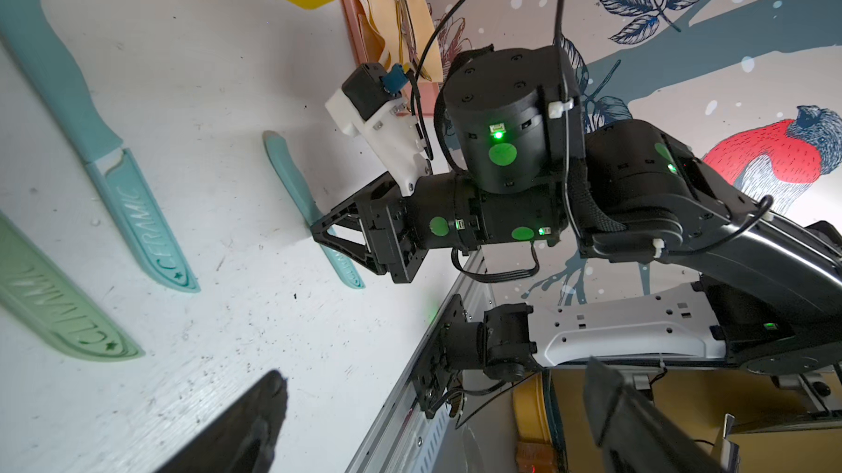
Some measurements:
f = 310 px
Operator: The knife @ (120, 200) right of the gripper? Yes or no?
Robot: No.
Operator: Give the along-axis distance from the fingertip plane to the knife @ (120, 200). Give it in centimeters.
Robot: It's 9.0 centimeters.
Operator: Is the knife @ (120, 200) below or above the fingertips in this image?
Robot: The knife @ (120, 200) appears above the fingertips in the image.
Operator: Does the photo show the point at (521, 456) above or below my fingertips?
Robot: In the photo, the point at (521, 456) is below the fingertips.
